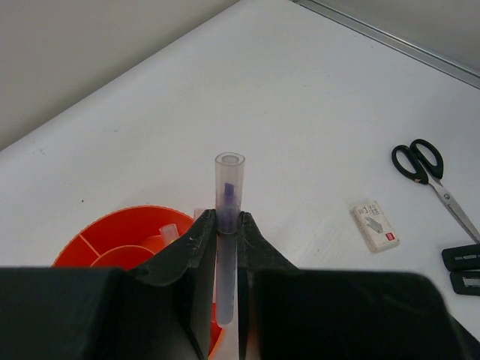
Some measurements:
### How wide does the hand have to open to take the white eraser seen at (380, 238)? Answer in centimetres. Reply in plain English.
The physical width of the white eraser seen at (380, 238) comes out to 3.4 cm.

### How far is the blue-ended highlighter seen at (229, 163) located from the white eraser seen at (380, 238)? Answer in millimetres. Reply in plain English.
The blue-ended highlighter seen at (229, 163) and the white eraser seen at (380, 238) sit about 261 mm from each other.

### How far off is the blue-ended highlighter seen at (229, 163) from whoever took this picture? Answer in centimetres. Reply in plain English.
The blue-ended highlighter seen at (229, 163) has a depth from the camera of 13.5 cm.

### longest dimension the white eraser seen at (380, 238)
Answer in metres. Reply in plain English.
Lengthwise, the white eraser seen at (380, 238) comes in at around 0.057 m.

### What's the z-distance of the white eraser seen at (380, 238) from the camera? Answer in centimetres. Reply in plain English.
The estimated depth of the white eraser seen at (380, 238) from the camera is 32.5 cm.

